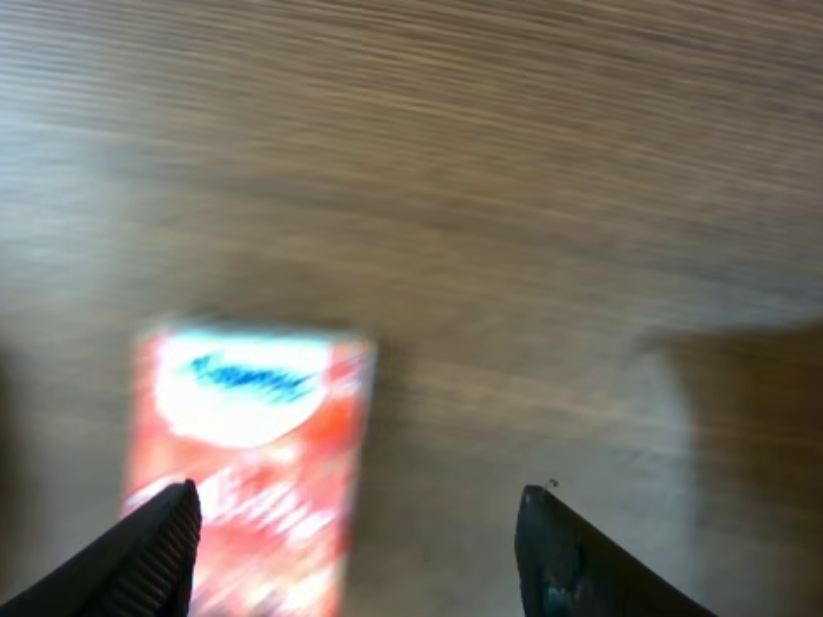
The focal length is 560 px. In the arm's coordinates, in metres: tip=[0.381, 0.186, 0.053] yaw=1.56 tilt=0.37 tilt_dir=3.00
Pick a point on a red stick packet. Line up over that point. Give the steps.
Red stick packet: pixel (252, 395)
Going straight down, the gripper lands at: (347, 430)
Error right in the picture ≈ -0.024 m
Error up in the picture ≈ 0.011 m
Picture right, in the arm's axes = (cos(yaw), sin(yaw)) = (cos(1.56), sin(1.56)) = (0.011, 1.000)
Picture up, in the arm's axes = (-sin(yaw), cos(yaw)) = (-1.000, 0.011)
Move = error right × picture right + error up × picture up = -0.024 × (0.011, 1.000) + 0.011 × (-1.000, 0.011) = (-0.011, -0.024) m
Goal = tip + move = (0.381, 0.186) + (-0.011, -0.024) = (0.370, 0.162) m
Distance to move = √((-0.011)² + (-0.024)²) = 0.026 m
Lined up to begin with (within 0.02 m)? 0.026 ≥ 0.02, so no
